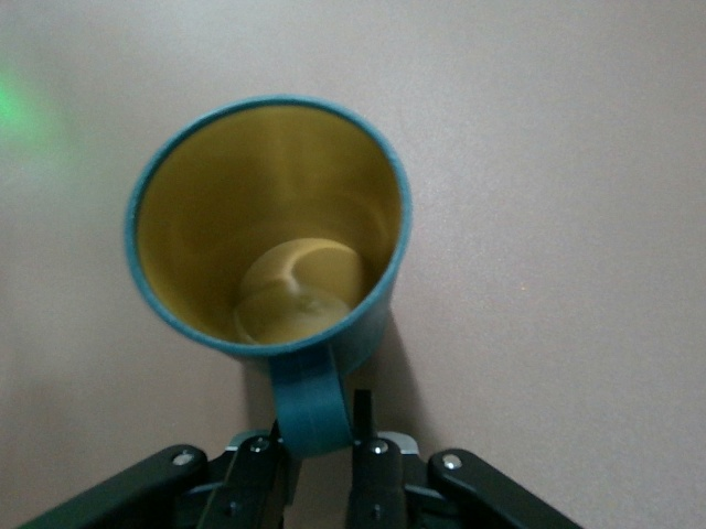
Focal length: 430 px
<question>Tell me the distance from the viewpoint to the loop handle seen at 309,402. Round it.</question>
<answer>0.11 metres.</answer>
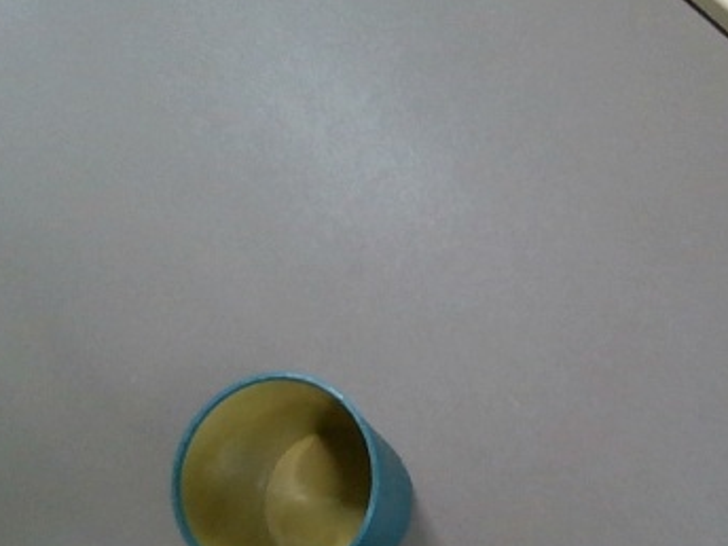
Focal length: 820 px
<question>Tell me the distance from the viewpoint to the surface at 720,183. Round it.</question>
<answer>0.41 metres.</answer>
